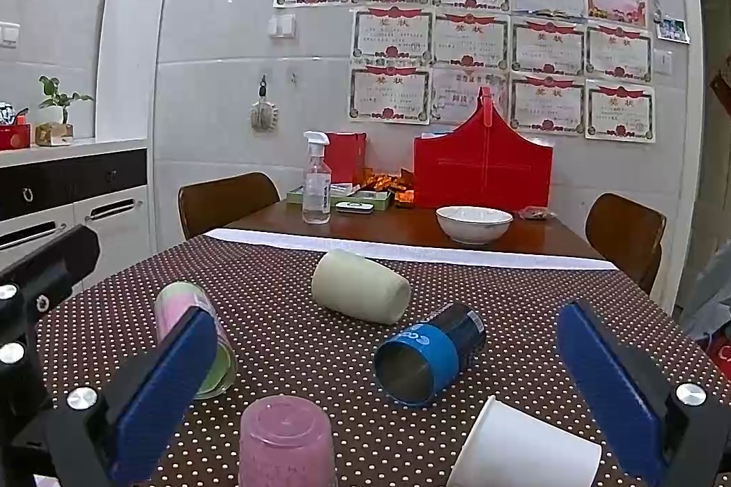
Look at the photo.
From the camera's view, a person staring at the white paper cup near column 523, row 456 hears 'look at the pale green cup near column 359, row 288'. Which way do they turn, left or right?
Answer: Left
Going from the top of the image toward the bottom, which do you get to later: the pale green cup near column 359, row 288 or the pink cup near column 288, row 456?
Answer: The pink cup
Suppose one were moved onto the camera's line of sight to the other, both keeping their distances. Which of the pale green cup near column 359, row 288 or the white paper cup near column 523, row 456 would be blocked?
Answer: The pale green cup
Suppose the white paper cup near column 523, row 456 and the spray bottle near column 316, row 187 trade spots. Would the white paper cup near column 523, row 456 then be the one farther left in the image?
Answer: Yes
Would an on-camera flash light the blue cup near column 430, row 355 more strongly than the spray bottle near column 316, row 187?
Answer: Yes
Suppose the wrist-camera picture is spun 180 degrees. Of the blue cup near column 430, row 355 or the spray bottle near column 316, row 187, which ends up closer to the image's bottom?
Answer: The spray bottle
